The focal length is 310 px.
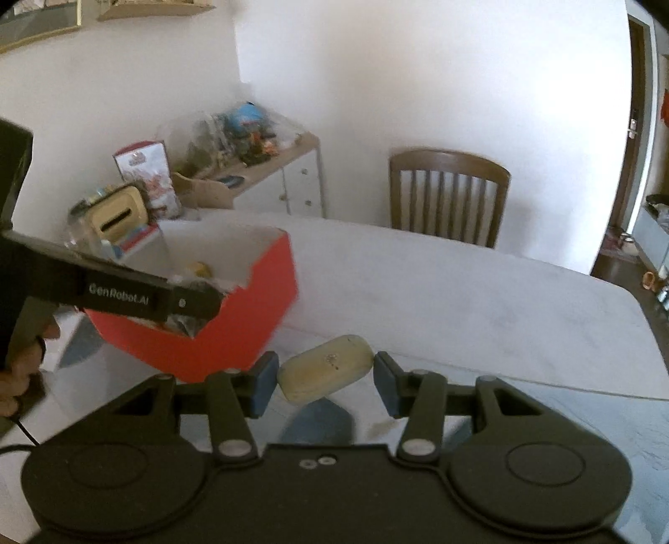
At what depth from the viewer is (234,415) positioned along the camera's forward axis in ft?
0.226

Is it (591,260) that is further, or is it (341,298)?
(591,260)

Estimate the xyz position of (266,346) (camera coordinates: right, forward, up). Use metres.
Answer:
(-0.081, 0.394, -0.078)

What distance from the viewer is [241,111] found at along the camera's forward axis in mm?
1092

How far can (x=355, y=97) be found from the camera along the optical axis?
103.4 cm

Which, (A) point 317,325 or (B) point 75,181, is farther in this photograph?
(B) point 75,181

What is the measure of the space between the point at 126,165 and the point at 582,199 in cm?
155.0

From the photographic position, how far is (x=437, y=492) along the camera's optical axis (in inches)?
1.72

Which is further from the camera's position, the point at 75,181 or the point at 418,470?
the point at 75,181

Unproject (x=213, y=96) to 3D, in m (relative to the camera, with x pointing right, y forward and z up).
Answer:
(-0.459, 1.013, 0.753)

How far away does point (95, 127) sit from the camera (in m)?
0.615

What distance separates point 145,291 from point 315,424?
23.0cm

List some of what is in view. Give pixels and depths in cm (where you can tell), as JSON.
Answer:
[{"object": "pale yellow oblong pouch", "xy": [326, 373], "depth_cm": 13.6}, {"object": "blue painted mat", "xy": [586, 419]}, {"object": "red box", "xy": [251, 318], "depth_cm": 35.6}]

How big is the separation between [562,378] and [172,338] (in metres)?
0.451

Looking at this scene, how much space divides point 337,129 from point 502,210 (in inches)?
27.84

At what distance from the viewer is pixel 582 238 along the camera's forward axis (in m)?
0.974

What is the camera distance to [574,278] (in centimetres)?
44.3

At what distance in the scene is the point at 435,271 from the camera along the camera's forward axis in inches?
19.37
